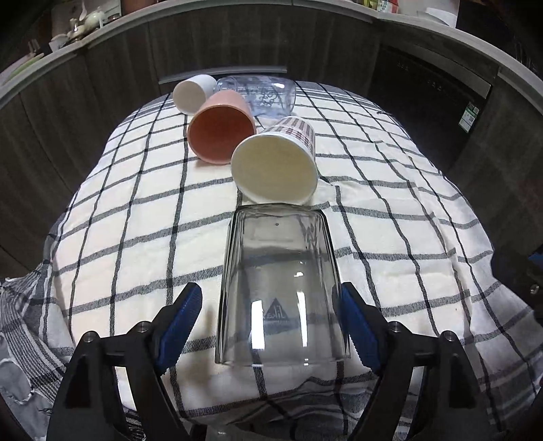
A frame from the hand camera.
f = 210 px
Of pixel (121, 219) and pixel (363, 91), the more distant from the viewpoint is pixel (363, 91).
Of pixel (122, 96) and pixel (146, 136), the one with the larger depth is pixel (122, 96).
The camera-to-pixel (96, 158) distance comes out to 775 mm.
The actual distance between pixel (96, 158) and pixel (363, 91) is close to 1436 mm.
